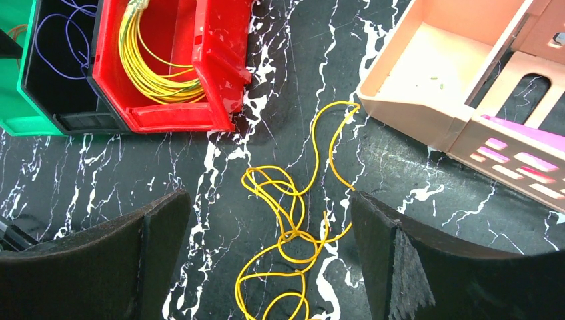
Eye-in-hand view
1. my fingertips and the black bin at pixel (x=81, y=113), less than 50cm apart? Reply YES or NO.
YES
2. The red bin at pixel (x=214, y=48) sideways from the fingers: how far in centimeters? Roughly is fine.
Left: 4cm
3. How much does the wrist need to advance for the fingertips to be even with the red bin at pixel (x=214, y=48) in centimeters? Roughly is fine.
13cm
